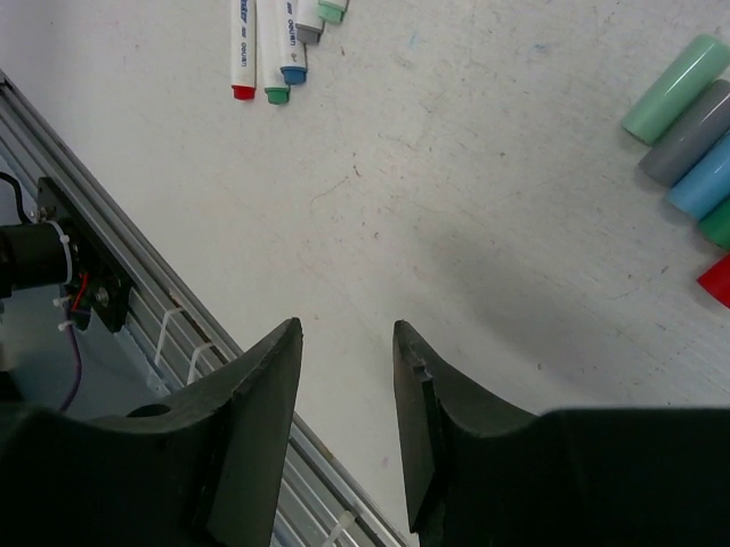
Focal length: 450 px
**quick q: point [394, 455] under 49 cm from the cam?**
yes

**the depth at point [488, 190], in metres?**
approx. 0.182 m

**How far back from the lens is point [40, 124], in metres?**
approx. 0.488 m

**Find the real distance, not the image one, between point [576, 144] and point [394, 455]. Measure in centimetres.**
approx. 17.5 cm

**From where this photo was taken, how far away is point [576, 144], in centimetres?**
approx. 15.9 cm

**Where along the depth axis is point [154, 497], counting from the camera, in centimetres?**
approx. 5.4 cm

